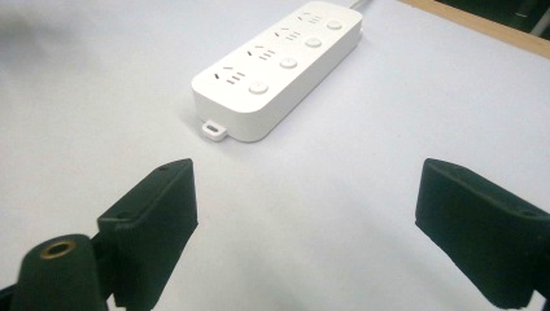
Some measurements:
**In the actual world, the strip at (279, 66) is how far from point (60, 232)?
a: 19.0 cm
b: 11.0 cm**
a: 19.0 cm

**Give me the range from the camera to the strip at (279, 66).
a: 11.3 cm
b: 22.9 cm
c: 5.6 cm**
b: 22.9 cm

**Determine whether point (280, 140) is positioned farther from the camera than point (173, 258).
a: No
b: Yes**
b: Yes

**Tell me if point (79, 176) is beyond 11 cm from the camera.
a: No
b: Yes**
b: Yes

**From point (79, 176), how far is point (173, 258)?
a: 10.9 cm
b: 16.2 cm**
b: 16.2 cm

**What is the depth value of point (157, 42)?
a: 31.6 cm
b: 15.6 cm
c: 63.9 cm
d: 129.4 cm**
a: 31.6 cm

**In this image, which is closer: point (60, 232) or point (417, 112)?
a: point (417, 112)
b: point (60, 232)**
b: point (60, 232)

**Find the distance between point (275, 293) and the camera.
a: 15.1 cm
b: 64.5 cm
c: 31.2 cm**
a: 15.1 cm

